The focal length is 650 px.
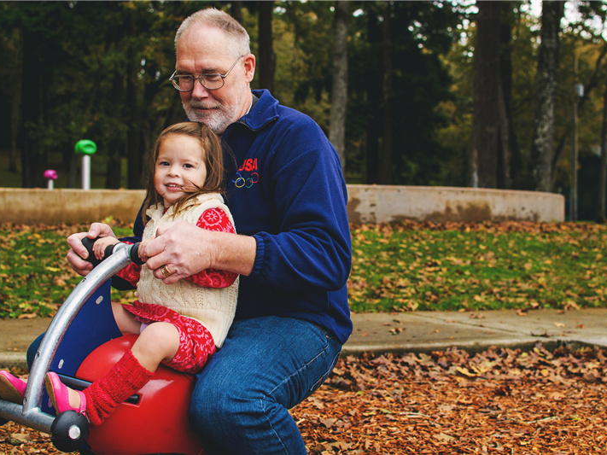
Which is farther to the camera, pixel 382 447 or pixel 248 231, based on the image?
pixel 382 447

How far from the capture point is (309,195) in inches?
89.9

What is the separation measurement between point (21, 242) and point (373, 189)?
633 centimetres

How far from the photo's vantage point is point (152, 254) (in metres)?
2.00

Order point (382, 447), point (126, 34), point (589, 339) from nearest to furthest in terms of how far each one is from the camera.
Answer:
point (382, 447)
point (589, 339)
point (126, 34)

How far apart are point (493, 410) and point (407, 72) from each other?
2478cm

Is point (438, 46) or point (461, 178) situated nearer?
point (438, 46)

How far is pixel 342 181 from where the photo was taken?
101 inches

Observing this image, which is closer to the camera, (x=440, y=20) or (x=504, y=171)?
(x=504, y=171)

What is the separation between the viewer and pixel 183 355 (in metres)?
2.08

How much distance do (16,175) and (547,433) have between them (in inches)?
1895

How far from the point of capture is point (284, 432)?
2.10 meters

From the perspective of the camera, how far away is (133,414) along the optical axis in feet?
6.67

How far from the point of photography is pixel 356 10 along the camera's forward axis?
81.7ft

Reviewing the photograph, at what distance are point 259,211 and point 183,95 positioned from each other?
61 centimetres

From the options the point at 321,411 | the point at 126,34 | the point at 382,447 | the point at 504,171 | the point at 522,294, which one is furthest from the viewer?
the point at 126,34

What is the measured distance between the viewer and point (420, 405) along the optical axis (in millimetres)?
4308

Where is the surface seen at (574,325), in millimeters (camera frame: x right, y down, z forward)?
(2784, 1010, 6721)

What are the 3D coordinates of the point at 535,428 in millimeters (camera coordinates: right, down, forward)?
(1369, 1188, 3853)

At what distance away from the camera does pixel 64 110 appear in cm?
2357

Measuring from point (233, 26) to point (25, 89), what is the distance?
22.8 meters

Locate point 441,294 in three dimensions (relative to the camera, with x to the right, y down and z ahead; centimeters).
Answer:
(173, 83, 818)

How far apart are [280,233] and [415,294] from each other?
20.1 ft
